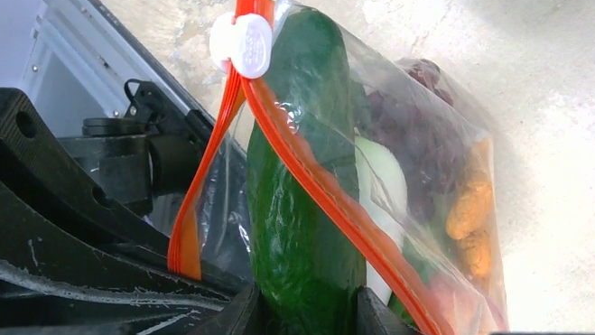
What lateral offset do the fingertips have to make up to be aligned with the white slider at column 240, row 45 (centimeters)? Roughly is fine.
Roughly 2 centimeters left.
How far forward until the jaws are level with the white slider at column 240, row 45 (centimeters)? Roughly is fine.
Approx. 2 centimeters.
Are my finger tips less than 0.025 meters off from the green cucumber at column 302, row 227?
Nope
